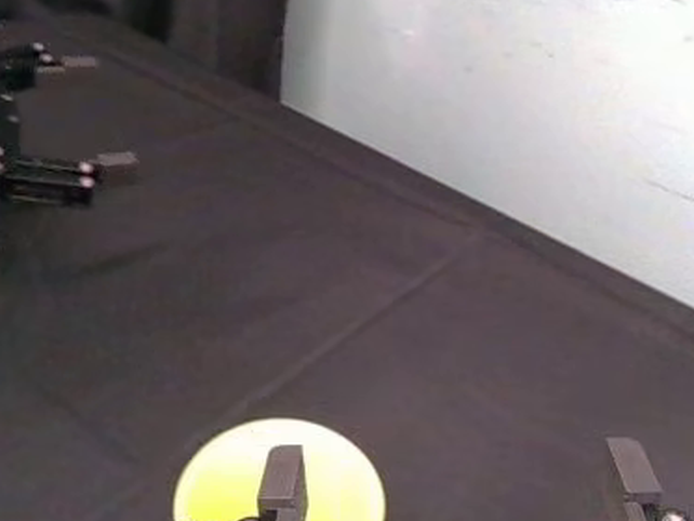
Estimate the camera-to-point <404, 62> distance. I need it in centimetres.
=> From where the picture was taken, point <404, 62> is about 93.3 cm away.
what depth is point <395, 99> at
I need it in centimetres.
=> Point <395, 99> sits 96.7 cm from the camera.
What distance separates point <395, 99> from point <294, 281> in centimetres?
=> Point <294, 281> lies at a distance from point <395, 99> of about 53.3 cm.
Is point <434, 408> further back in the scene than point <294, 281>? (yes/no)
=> No.
